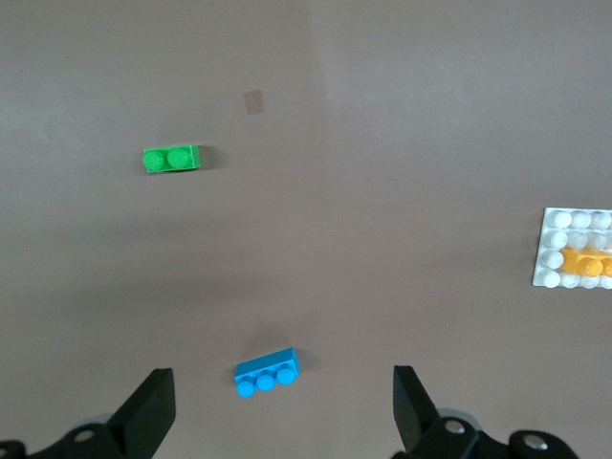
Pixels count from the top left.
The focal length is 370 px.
measured depth of point <562, 23> (inches): 20.2
estimated 3D distance, point <1, 239> to point <24, 420> (inches): 12.0
point <200, 132> z-depth (inches): 20.6
